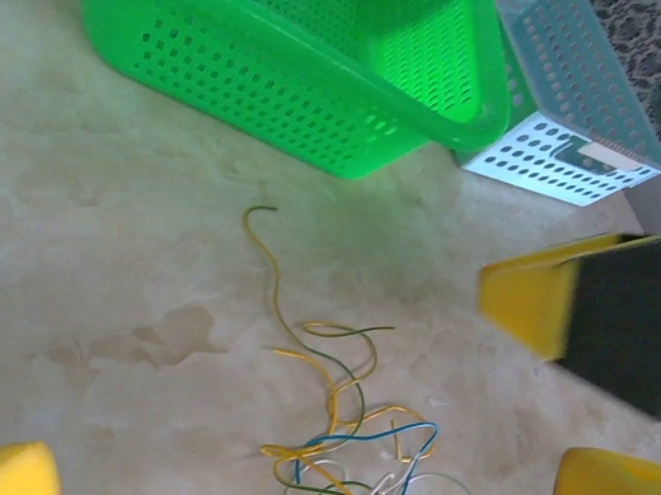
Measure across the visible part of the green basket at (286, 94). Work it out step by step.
Real span ~ 21.9 cm
Edges: (132, 79), (506, 79)
Apparent span = 506 - 132 = 374 px
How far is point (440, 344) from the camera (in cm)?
32.5
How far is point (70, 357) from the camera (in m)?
0.21
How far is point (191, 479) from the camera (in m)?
0.21
